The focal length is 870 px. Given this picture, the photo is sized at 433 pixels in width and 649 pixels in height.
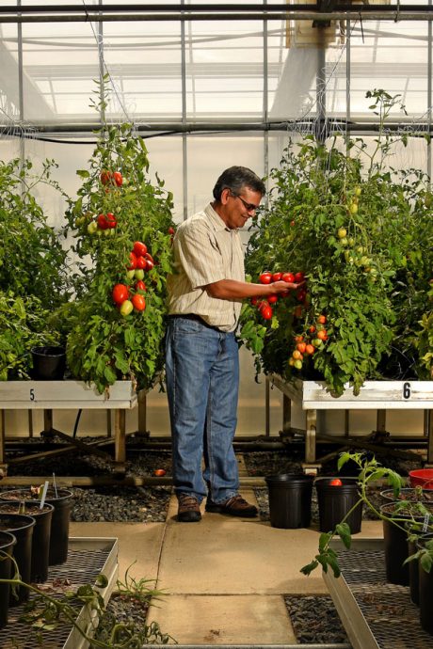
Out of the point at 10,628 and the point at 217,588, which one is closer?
the point at 10,628

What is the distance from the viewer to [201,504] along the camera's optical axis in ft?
15.8

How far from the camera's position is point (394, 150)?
7047 millimetres

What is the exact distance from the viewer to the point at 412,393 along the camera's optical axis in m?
4.80

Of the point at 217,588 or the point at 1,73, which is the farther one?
the point at 1,73

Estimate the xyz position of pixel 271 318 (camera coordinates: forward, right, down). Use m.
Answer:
(4.95, 0.31, -0.03)

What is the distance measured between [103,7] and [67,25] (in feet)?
2.22

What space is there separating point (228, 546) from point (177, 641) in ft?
3.88

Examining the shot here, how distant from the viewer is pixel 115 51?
293 inches

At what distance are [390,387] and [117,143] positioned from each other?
6.73 feet

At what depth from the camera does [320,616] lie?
3.01m

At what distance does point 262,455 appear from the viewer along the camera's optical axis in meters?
6.22

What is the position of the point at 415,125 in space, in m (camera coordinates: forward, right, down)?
(7.26, 1.66, -1.66)

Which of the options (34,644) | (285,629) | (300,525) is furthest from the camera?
(300,525)

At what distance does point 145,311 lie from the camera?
4738 mm

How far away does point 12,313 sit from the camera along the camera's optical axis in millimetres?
4984

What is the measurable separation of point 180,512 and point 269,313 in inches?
44.4

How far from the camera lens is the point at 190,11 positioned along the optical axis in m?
7.36

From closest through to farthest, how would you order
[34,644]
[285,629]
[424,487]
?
[34,644], [285,629], [424,487]

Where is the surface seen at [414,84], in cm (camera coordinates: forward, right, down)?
(744, 170, -206)

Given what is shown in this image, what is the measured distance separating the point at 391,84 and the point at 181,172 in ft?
6.46

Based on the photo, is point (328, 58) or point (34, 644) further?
point (328, 58)

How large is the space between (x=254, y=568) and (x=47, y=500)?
42.8 inches
